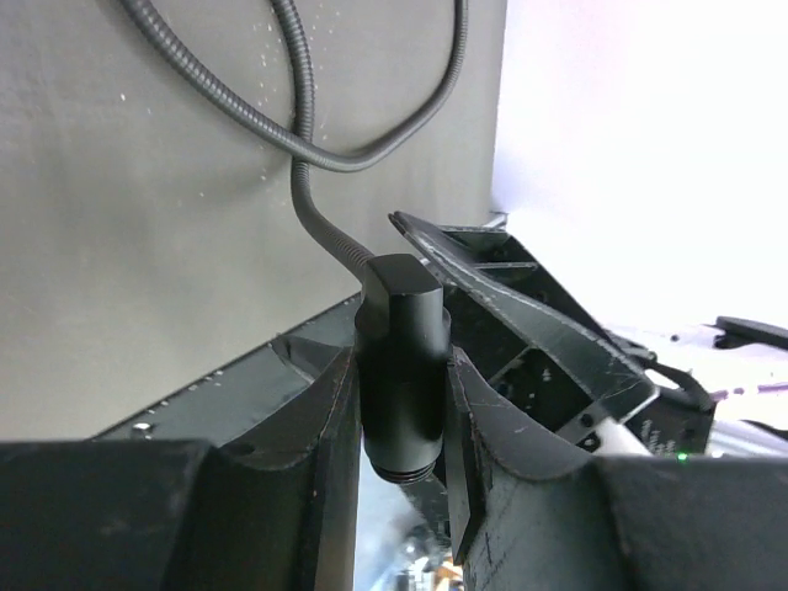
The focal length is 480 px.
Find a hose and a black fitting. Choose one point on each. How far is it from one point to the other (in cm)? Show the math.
Hose: at (217, 89), depth ≈ 30.6 cm
Black fitting: at (403, 323), depth ≈ 11.3 cm
Gap in the image plane ≈ 18.3 cm
Depth gap = 30.6 − 11.3 = 19.3 cm
Straight-line distance = √(gap in the image plane² + depth gap²) = √(18.3² + 19.3²) = 26.6 cm
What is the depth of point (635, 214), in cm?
69.8
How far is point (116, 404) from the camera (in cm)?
30.0
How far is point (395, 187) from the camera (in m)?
0.52
